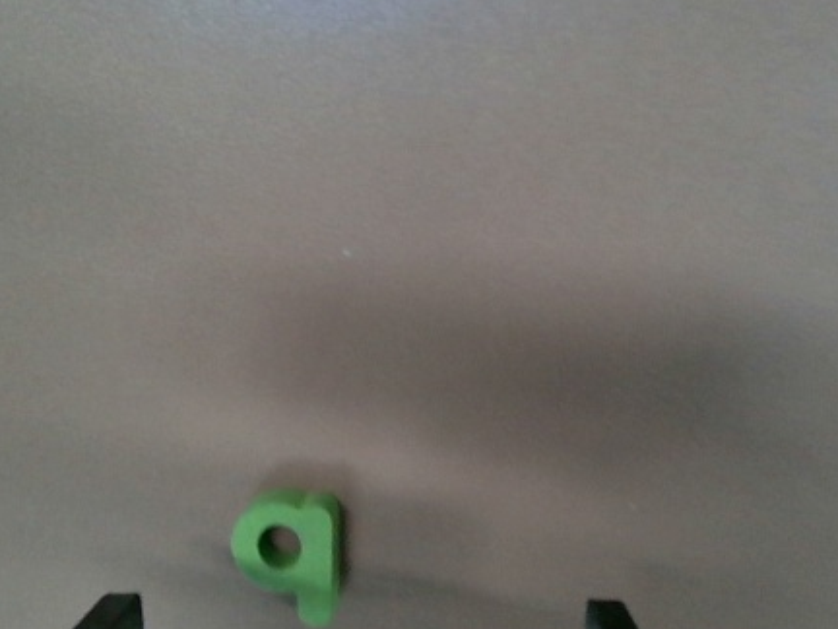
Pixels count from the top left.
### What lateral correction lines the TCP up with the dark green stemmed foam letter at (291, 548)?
20 millimetres to the left

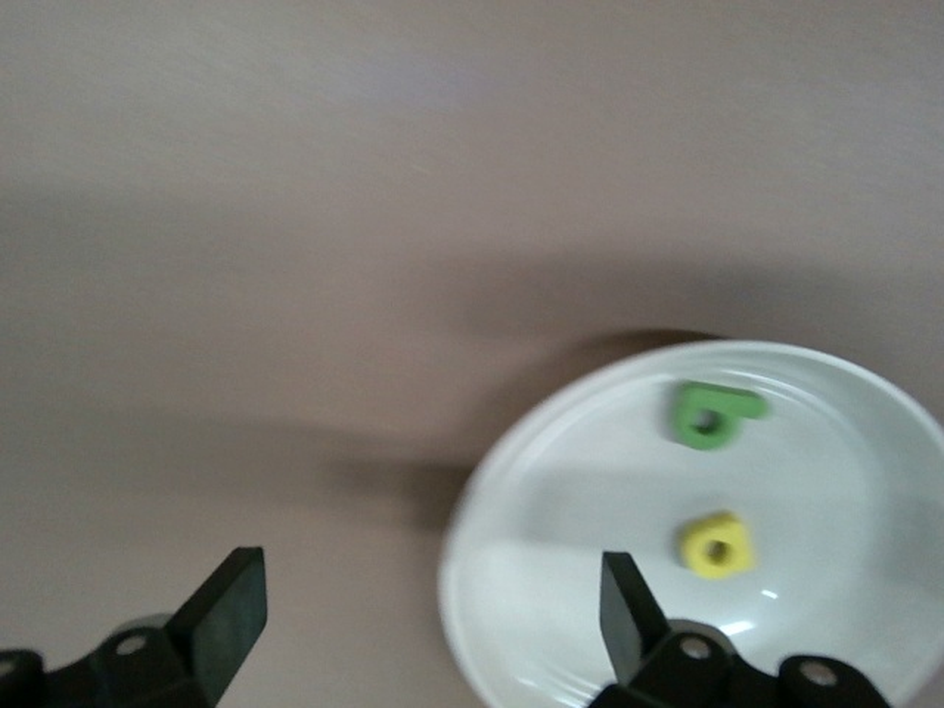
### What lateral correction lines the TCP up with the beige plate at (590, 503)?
58 millimetres to the right

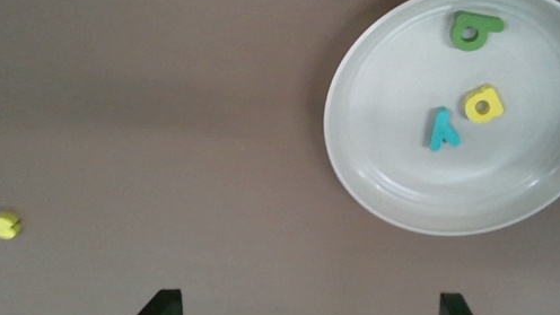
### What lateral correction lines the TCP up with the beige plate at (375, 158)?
37 millimetres to the right

